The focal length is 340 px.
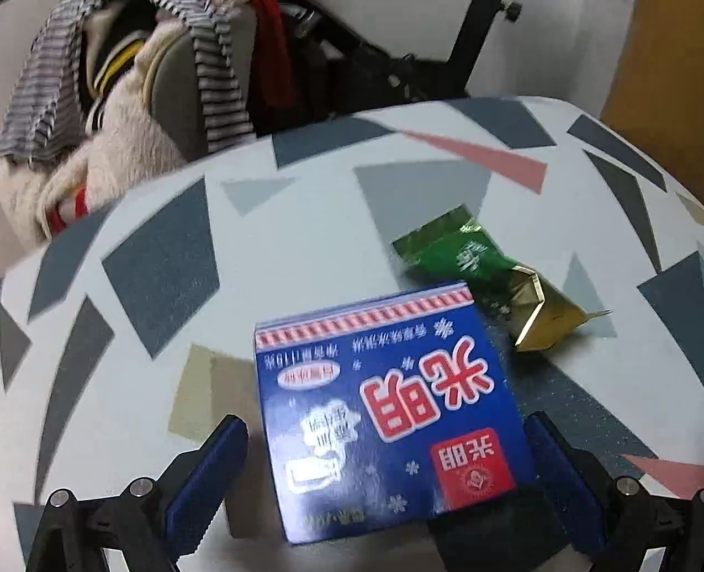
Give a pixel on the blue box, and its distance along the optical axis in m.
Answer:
(388, 409), 0.101 m

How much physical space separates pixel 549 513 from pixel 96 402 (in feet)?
0.785

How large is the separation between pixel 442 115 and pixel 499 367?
0.275 meters

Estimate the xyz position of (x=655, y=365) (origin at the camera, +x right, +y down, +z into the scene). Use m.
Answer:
(0.169, 0.040, 0.129)

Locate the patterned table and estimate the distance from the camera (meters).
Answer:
(137, 260), 0.211 meters

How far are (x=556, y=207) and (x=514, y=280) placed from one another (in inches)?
4.74

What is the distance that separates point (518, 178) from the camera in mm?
228

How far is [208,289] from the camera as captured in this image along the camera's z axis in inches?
7.37

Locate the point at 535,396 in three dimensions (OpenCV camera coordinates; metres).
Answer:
(0.083, 0.049, 0.133)

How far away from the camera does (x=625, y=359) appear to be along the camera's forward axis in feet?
0.444

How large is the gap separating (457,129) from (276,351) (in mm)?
260

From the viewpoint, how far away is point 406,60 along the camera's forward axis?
20.73 inches

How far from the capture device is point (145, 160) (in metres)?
0.344

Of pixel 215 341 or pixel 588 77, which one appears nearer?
pixel 215 341

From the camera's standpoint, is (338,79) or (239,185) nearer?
(239,185)

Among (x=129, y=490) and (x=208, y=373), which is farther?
(x=208, y=373)

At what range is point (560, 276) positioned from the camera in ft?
0.560

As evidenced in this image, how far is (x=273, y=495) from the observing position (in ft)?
0.391

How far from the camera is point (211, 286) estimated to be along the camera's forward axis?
189 mm
